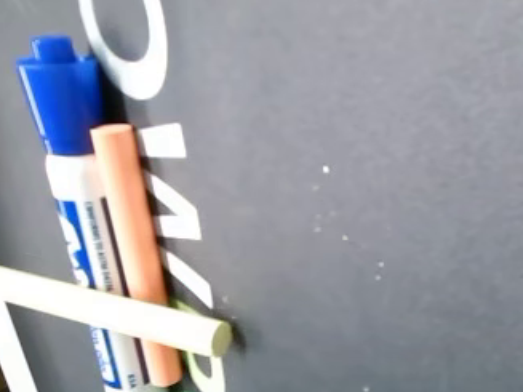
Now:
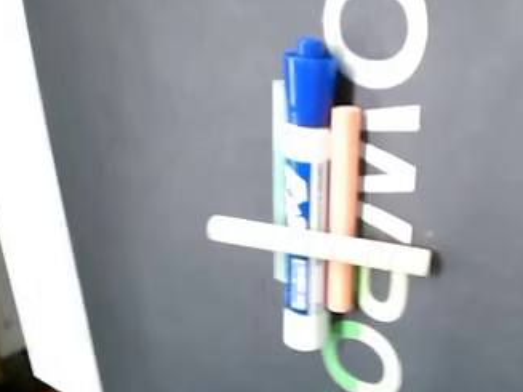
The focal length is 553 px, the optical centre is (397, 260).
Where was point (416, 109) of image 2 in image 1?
[178, 129]
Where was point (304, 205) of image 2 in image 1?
[81, 255]
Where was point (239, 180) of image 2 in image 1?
hidden
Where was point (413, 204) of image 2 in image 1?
[205, 257]
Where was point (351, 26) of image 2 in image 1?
[102, 13]
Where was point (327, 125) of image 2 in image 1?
[90, 151]
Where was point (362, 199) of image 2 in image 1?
[162, 245]
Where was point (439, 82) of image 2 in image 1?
[190, 91]
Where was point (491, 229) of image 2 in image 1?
[281, 301]
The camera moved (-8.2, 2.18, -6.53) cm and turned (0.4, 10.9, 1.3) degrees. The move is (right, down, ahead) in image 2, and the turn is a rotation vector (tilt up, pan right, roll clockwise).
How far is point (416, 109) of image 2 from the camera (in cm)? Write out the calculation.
In image 1: (178, 129)
Lens distortion: small
With the camera's turn undone = (178, 129) rotated by (-0.4, -10.9, -1.3) degrees = (42, 127)
Shift in x = 42 − 416 = -374 px
Pixels from centre = 42 − 397 = -355 px
Depth = (focal length × move right − pixels from centre × move ahead) ÷ shift = (553 × (-8.2) − (-355) × (-6.53)) ÷ (-374) = (-4534.6 − 2318.15) ÷ (-374) = -6852.75 ÷ (-374) = 18.3 cm
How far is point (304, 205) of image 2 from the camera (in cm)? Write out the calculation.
In image 1: (81, 255)
Lens distortion: small
With the camera's turn undone = (81, 255) rotated by (-0.4, -10.9, -1.3) degrees = (-78, 268)
Shift in x = -78 − 304 = -382 px
Pixels from centre = -78 − 397 = -475 px
Depth = (focal length × move right − pixels from centre × move ahead) ÷ shift = (553 × (-8.2) − (-475) × (-6.53)) ÷ (-382) = (-4534.6 − 3101.75) ÷ (-382) = -7636.35 ÷ (-382) = 20.0 cm
